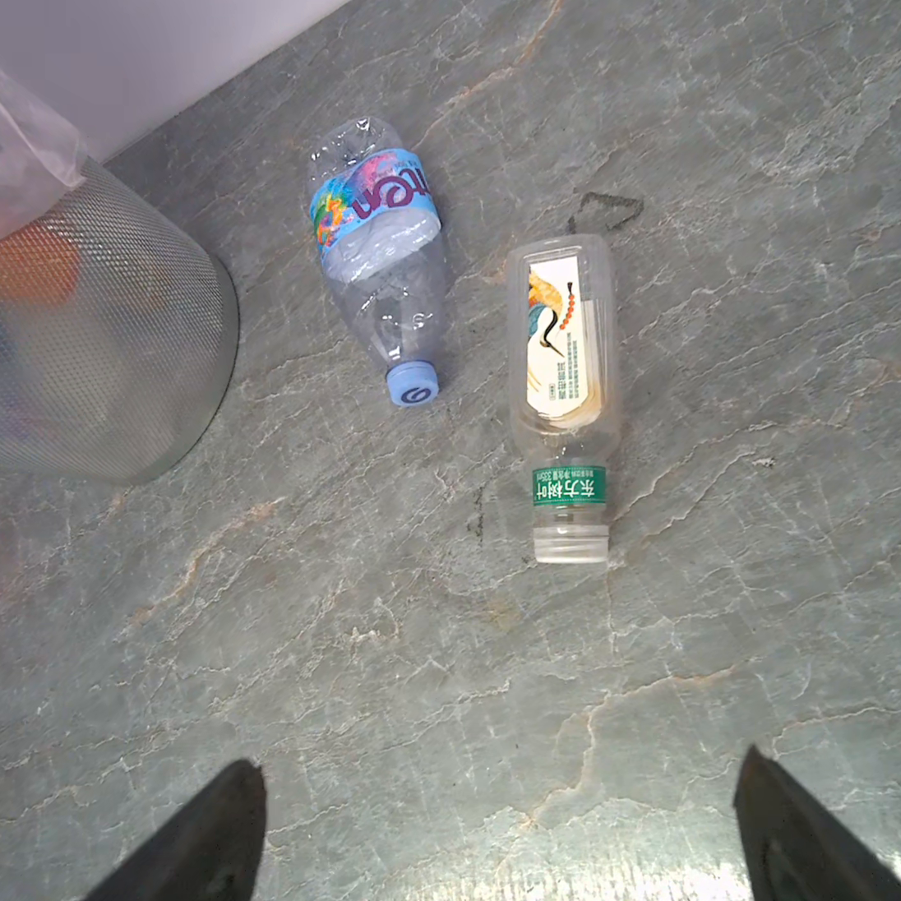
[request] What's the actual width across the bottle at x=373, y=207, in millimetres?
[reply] It's about 82 mm across.
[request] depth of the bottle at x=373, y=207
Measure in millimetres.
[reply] I'd say 364 mm.
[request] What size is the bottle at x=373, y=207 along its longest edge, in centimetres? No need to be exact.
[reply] Best guess, 20 cm.
